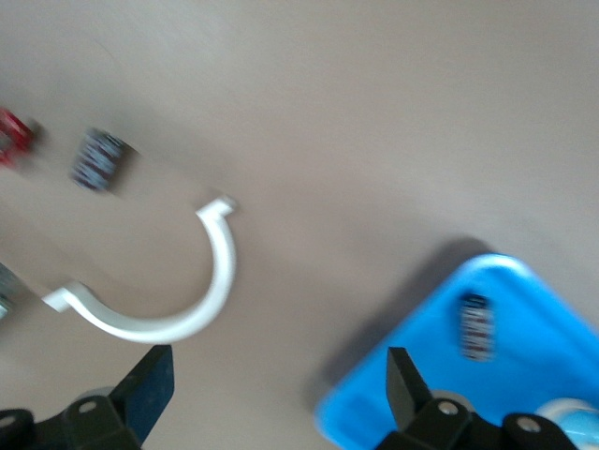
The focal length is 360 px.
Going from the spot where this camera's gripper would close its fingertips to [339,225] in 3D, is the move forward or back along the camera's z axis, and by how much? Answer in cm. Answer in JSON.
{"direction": "forward", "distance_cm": 18.4}

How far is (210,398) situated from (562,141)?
44.0 cm

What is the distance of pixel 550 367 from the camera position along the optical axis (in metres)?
0.399

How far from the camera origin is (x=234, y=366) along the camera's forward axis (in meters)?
0.388

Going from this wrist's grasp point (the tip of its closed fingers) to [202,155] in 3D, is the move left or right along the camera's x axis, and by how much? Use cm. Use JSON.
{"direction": "left", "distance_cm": 8.0}

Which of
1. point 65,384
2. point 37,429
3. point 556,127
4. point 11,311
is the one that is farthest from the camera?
point 65,384

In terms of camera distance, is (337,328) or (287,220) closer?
(287,220)

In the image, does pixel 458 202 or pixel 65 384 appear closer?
pixel 458 202

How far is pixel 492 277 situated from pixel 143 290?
35.2 cm

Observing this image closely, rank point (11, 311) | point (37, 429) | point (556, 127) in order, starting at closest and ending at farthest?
1. point (37, 429)
2. point (556, 127)
3. point (11, 311)

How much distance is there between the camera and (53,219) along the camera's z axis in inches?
13.34

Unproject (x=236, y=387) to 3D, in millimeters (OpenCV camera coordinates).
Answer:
(-72, 173, 395)

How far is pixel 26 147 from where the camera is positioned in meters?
0.320

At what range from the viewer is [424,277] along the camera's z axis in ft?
1.200

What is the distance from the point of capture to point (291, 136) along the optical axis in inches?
12.78

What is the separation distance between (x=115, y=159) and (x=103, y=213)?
57 millimetres

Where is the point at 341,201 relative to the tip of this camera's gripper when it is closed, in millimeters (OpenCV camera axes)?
(47, -88, 177)

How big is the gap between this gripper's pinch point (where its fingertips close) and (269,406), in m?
0.276

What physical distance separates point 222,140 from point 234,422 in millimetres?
309

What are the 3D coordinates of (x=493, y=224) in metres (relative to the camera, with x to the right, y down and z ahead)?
(0.187, -0.004, 0.352)

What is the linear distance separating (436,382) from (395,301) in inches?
4.48

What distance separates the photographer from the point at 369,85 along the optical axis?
315 mm

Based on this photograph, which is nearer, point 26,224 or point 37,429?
point 37,429

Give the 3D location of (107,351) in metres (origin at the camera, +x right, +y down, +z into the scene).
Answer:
(-0.205, 0.128, 0.378)

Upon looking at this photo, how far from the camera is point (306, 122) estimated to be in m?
0.322

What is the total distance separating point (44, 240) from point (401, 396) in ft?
1.178

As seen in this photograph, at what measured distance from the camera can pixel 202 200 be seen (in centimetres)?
33.8
